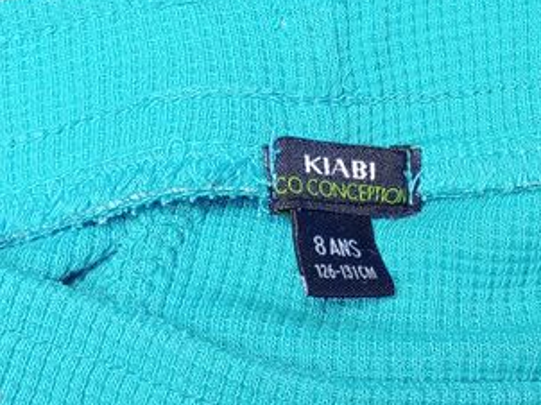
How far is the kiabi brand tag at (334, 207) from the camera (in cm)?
27.8
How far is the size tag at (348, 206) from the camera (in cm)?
27.8
